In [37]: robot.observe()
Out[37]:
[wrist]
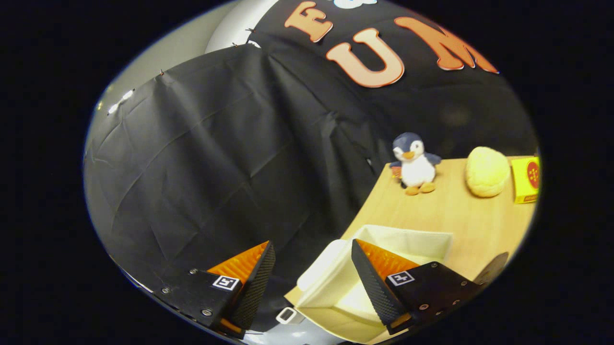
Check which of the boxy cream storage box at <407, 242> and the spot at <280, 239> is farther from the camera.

The spot at <280, 239>

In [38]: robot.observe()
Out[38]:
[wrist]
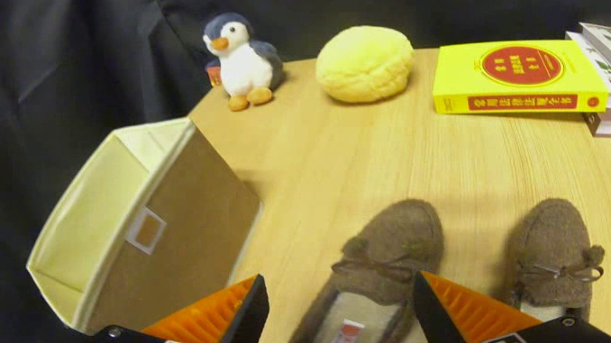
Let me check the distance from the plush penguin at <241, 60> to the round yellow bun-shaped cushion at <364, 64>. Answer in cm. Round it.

27 centimetres

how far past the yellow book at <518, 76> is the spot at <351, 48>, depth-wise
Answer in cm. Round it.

10 centimetres

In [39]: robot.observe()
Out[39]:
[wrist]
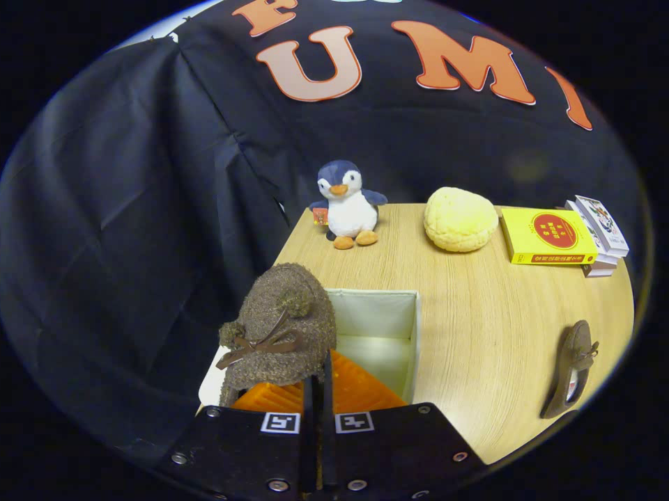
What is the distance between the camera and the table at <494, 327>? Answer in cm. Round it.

32 centimetres

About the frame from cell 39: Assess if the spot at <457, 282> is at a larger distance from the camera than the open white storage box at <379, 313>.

Yes

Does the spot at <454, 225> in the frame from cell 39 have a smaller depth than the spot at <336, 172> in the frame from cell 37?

Yes

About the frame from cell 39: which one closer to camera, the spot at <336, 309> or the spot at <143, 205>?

The spot at <336, 309>

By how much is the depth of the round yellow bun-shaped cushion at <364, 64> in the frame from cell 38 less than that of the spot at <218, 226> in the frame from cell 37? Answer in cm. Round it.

15 centimetres

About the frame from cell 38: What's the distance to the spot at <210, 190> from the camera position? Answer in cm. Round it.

32 centimetres

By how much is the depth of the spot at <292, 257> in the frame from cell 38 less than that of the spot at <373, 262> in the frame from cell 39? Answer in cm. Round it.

18 centimetres

